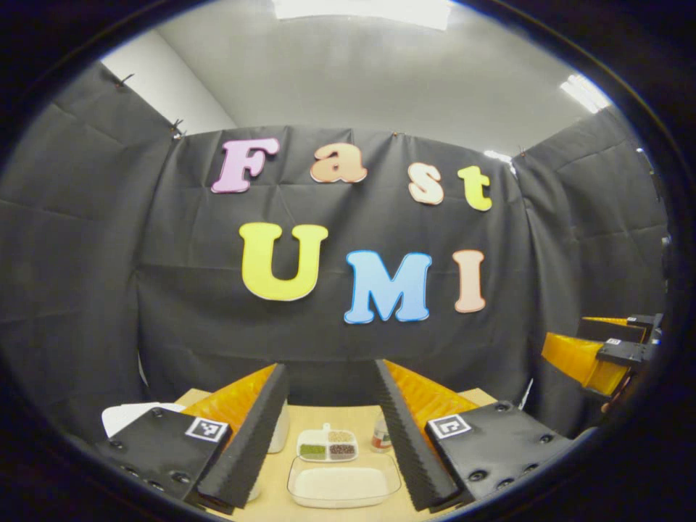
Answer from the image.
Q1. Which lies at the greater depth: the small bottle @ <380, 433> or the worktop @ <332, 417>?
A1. The worktop.

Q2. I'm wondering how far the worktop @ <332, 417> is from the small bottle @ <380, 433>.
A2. About 0.309 meters.

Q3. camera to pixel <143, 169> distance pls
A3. About 0.717 meters.

